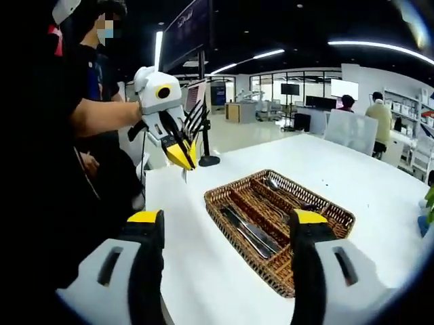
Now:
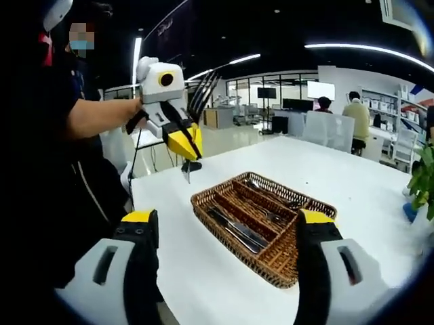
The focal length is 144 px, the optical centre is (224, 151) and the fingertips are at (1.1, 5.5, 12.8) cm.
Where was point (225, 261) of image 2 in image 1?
[233, 264]
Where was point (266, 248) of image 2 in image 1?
[278, 254]
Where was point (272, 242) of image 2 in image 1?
[285, 247]
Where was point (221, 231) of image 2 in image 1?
[232, 232]
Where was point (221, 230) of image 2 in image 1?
[232, 231]
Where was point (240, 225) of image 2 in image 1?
[253, 226]
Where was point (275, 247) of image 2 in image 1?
[287, 253]
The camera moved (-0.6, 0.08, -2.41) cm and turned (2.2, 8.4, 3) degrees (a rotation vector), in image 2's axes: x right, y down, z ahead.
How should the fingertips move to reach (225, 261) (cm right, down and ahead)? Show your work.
Same point in image 1: (233, 264)
Lens distortion: too large to triangulate
Depth by eye ~ 24.2 cm
Right of the camera ~ 0.2 cm
Down from the camera ~ 23.7 cm
From the fingertips = (right, down, depth) - fingertips = (0.2, 23.7, 24.2) - (1.1, 5.5, 12.8) = (-0.9, 18.2, 11.4) cm
Would closing now pinch that exact spot? no
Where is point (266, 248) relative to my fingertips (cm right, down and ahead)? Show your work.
Same point in image 1: (278, 254)
Lens distortion: too large to triangulate
Depth by eye ~ 22.2 cm
Right of the camera ~ 8.2 cm
Down from the camera ~ 19.0 cm
From the fingertips = (right, down, depth) - fingertips = (8.2, 19.0, 22.2) - (1.1, 5.5, 12.8) = (7.1, 13.5, 9.4) cm
Would closing now pinch that exact spot? no
